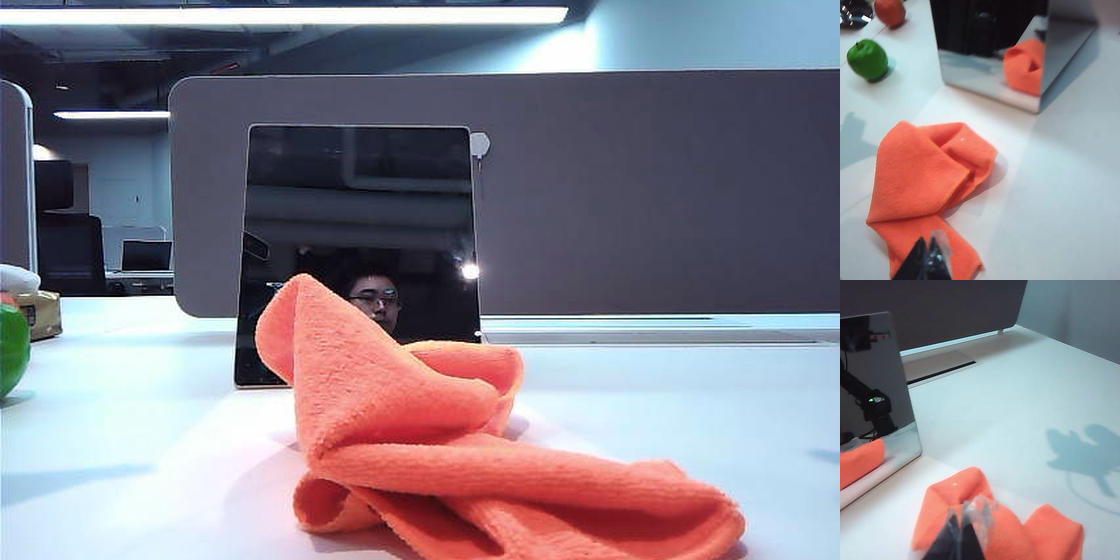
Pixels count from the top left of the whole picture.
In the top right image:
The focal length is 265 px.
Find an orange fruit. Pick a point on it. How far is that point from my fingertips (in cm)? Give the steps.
Where the fingertips would meet: pixel (928, 242), depth ≈ 9.6 cm
Orange fruit: pixel (890, 10), depth ≈ 63.9 cm
Forward = object depth - fingertip depth = 63.9 - 9.6 = 54.3 cm
Right of the fingertips ≈ -14.2 cm
Down from the fingertips ≈ -34.5 cm
Distance = √(forward² + right² + down²) = √(54.3² + (-14.2)² + (-34.5)²) = 65.9 cm
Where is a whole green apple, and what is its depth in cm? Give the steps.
Pixel: (867, 60)
Opposite edges: (856, 73), (882, 47)
Size in the image = √((882 - 856)² + (73 - 47)²) = 37 px
Actual size ≈ 7.7 cm
Depth = focal length × actual size / size in the image = 265 × 7.7 / 37 = 55.1 cm
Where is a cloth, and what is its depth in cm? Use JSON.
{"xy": [927, 169], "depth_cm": 35.3}
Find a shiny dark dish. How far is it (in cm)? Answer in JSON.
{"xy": [847, 9], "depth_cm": 74.9}
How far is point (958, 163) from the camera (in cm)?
35.8
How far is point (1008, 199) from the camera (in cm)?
34.5
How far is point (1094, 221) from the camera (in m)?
0.300
